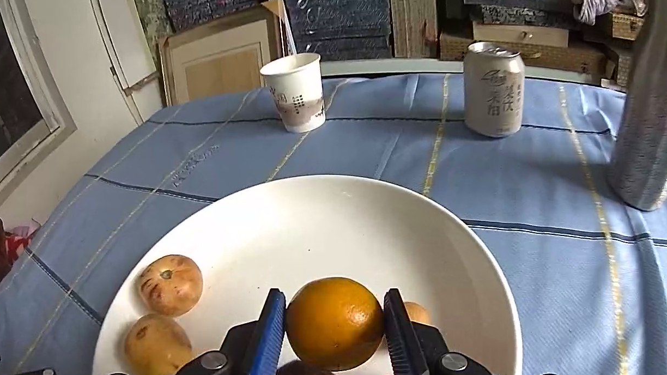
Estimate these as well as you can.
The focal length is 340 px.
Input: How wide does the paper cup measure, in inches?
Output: 2.3
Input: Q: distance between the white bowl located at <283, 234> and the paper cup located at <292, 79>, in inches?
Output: 7.5
